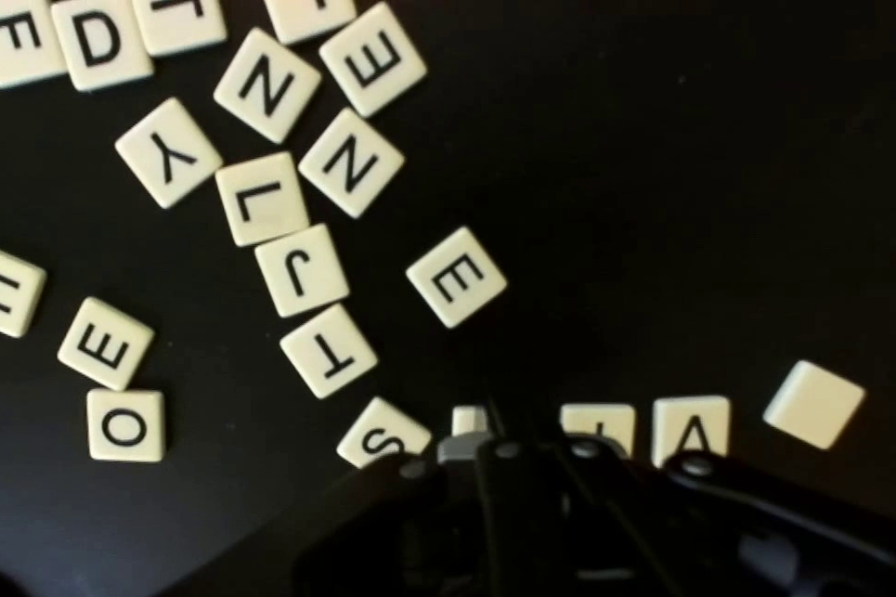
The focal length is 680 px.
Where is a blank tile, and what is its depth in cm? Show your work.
Location: (814, 404)
Endpoints: (781, 386), (847, 424)
Apparent size = √((847 − 781)² + (424 − 386)²) = 76 px
Real size ≈ 2.1 cm
Depth = focal length × real size ÷ apparent size = 680 × 2.1 ÷ 76 = 18.8 cm
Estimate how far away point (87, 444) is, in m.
0.182
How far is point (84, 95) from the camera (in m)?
0.161
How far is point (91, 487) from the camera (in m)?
0.185
